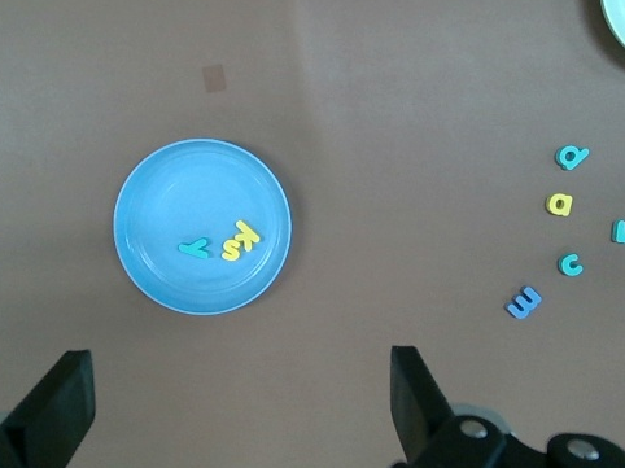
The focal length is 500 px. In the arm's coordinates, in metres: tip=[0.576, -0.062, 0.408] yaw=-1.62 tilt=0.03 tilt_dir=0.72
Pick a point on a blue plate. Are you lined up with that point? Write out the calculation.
Blue plate: at (184, 200)
Going straight down, the gripper lands at: (275, 199)
Offset right in the picture ≈ -0.104 m
Offset up in the picture ≈ 0.000 m
Picture right, in the arm's axes = (cos(yaw), sin(yaw)) = (cos(-1.62), sin(-1.62)) = (-0.049, -0.999)
Picture up, in the arm's axes = (-sin(yaw), cos(yaw)) = (0.999, -0.049)
Move = offset right × picture right + offset up × picture up = -0.104 × (-0.049, -0.999) + 0.000 × (0.999, -0.049) = (0.005, 0.104) m
Target = tip + move = (0.576, -0.062) + (0.005, 0.104) = (0.581, 0.042) m
Length of the move = √(0.005² + 0.104²) = 0.104 m
Lined up (within 0.02 m)? 0.104 ≥ 0.02, so no
